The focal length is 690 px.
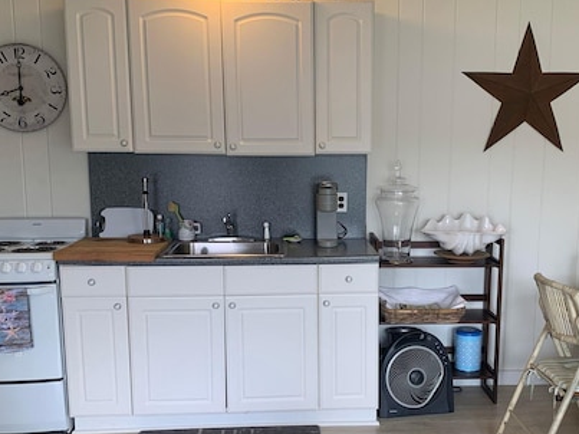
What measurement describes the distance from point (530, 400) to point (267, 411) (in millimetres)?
1508

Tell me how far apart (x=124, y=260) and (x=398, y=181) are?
1561 millimetres

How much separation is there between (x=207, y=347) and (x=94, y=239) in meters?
0.92

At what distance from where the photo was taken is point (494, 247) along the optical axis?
3767mm

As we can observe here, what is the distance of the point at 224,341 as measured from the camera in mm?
3384

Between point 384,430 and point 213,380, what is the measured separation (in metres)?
0.90

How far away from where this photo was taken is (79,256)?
3343mm

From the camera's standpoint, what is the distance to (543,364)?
9.88 ft

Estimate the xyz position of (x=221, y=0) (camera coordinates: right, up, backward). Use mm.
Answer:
(-325, 1056, -3498)

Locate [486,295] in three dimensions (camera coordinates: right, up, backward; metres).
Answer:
(1.12, -0.44, -3.82)

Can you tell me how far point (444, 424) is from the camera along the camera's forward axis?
3.45 metres

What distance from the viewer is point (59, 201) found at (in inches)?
154

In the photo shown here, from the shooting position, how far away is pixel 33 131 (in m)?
3.86

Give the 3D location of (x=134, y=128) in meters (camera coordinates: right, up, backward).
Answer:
(-0.77, 0.44, -3.57)

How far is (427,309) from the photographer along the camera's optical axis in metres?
3.55

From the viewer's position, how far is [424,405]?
3561 mm

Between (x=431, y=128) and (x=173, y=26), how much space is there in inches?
58.3

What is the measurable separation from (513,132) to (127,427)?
262cm
